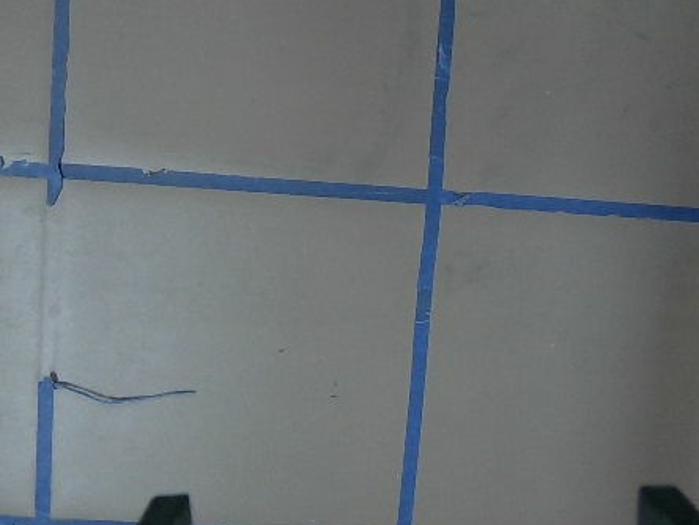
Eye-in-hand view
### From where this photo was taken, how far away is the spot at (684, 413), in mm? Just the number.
514

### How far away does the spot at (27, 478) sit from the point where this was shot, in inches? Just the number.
20

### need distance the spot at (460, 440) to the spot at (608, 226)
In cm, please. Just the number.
18

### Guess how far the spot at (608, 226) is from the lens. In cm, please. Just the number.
49

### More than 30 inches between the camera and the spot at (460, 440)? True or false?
False

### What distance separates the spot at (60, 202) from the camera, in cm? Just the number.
47

